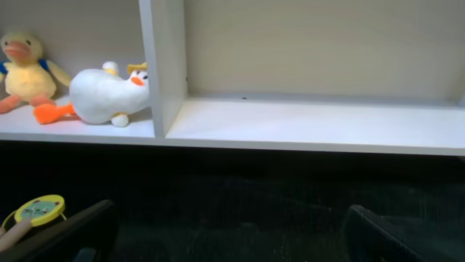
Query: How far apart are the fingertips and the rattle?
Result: 31.1 cm
